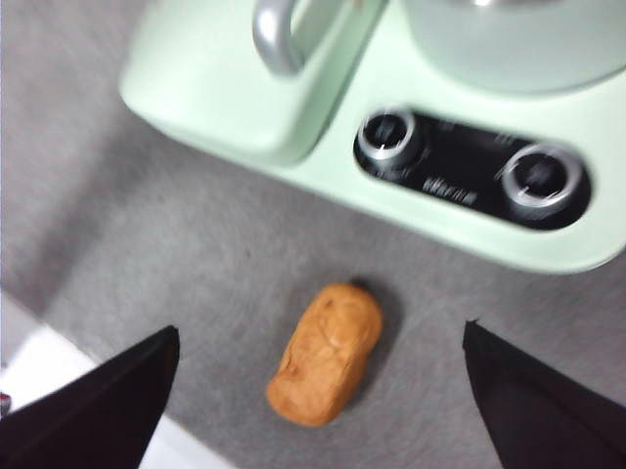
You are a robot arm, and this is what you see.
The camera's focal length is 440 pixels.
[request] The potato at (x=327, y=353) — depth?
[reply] Looks like 26 centimeters.
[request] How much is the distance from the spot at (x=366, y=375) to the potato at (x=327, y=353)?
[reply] It's about 5 centimeters.
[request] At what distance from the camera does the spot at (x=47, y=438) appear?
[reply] About 7 centimeters.
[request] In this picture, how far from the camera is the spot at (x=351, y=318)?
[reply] 27 centimeters.
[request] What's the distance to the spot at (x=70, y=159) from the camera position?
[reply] The spot at (x=70, y=159) sits about 46 centimeters away.
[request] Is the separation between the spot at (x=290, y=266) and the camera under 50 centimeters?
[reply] yep
